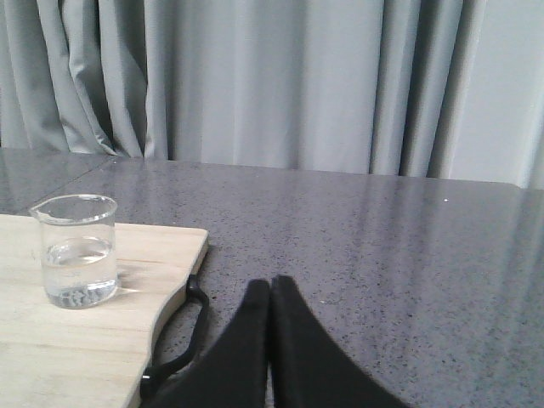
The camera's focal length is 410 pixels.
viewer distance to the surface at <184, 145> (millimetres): 733
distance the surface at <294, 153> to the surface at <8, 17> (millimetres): 487
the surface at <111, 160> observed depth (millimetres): 685
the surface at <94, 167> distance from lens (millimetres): 636
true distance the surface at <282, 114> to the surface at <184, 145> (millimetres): 184
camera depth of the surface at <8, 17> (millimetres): 635
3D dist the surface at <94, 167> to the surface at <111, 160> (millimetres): 52
